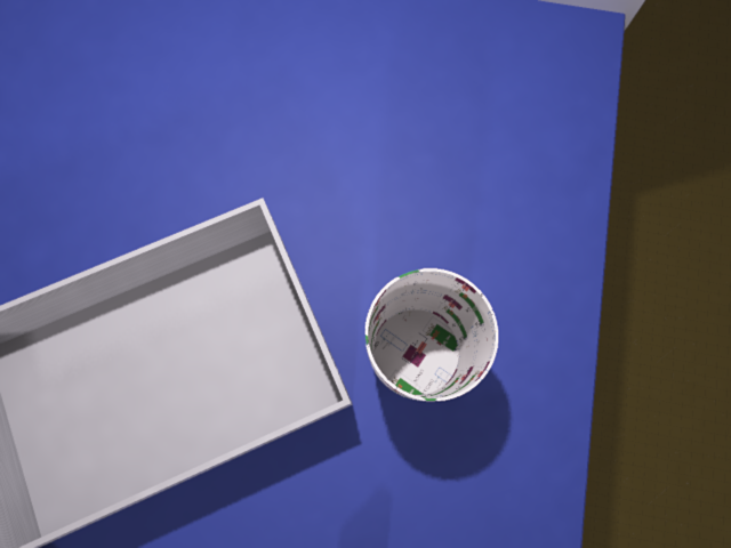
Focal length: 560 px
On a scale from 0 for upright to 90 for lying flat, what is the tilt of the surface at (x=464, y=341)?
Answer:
4°
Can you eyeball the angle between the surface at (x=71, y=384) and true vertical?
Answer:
90°
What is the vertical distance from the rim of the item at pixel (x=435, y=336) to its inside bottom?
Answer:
13.1cm
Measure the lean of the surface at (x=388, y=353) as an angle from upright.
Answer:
90°
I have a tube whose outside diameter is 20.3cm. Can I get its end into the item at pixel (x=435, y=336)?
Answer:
Nope
